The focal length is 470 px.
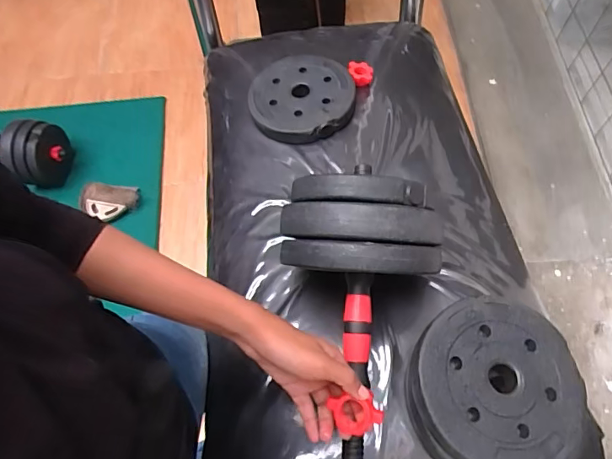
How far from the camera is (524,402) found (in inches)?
18.96

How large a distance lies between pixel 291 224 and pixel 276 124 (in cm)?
25.8

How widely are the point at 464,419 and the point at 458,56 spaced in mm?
1415

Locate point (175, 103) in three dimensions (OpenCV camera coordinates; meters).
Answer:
(-0.442, -0.432, 1.612)

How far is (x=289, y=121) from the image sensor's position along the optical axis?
729 millimetres

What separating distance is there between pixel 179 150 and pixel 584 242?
1250mm

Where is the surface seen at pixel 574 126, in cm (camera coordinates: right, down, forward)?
(82.5, -31.8, 139.5)

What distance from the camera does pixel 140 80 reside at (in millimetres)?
1650

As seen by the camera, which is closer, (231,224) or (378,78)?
(231,224)

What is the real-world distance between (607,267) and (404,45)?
0.826 m

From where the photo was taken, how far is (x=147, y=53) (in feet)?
5.654

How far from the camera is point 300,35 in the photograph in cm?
88.4

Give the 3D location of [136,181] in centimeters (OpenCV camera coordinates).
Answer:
(-52.5, -15.0, 148.6)

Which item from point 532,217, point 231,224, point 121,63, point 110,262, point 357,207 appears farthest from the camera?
point 121,63

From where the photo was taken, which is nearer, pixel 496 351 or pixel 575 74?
pixel 496 351

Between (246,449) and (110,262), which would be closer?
(110,262)

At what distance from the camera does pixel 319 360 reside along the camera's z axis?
0.409 metres

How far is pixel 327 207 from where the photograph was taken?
48.6cm

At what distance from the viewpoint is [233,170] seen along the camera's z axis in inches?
30.00

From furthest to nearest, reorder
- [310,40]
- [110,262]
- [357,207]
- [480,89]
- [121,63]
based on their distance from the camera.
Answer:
[121,63]
[480,89]
[310,40]
[357,207]
[110,262]

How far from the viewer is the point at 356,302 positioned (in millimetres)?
539

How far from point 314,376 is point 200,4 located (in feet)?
2.741

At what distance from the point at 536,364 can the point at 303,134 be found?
43.8 centimetres
